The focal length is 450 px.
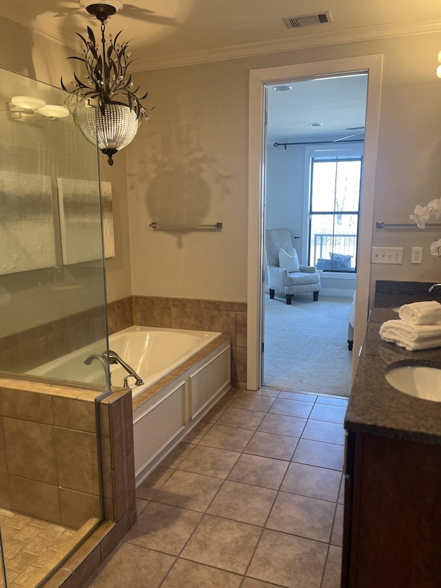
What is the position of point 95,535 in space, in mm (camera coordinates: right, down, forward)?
(-525, 1014, 1887)

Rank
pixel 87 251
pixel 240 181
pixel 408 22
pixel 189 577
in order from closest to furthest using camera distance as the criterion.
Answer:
pixel 189 577, pixel 87 251, pixel 408 22, pixel 240 181

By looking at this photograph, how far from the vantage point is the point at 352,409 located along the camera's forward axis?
4.08ft

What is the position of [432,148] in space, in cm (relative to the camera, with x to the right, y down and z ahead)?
(134, -92, 285)

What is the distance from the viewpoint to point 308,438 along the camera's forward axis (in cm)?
287

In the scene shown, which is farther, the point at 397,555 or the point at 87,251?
the point at 87,251

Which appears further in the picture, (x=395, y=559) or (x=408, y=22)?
(x=408, y=22)

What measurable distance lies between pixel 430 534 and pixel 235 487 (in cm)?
137

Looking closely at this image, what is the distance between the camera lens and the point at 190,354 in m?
3.10

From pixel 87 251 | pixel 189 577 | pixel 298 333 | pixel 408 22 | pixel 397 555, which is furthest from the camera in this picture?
pixel 298 333

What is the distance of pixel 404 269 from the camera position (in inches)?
119

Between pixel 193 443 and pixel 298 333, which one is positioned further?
pixel 298 333

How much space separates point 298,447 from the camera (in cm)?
277

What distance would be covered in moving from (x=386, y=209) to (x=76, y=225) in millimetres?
2002

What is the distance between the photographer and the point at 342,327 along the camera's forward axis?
563cm

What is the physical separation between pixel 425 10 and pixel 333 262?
5.26m

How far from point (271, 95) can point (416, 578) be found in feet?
14.7

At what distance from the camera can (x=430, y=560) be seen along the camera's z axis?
1.18 meters

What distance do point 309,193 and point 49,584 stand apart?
6906 mm

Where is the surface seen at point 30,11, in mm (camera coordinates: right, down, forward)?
(-1079, -1605, 2568)

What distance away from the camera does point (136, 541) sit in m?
2.00

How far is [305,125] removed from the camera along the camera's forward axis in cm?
636

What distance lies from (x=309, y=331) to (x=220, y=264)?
2264mm
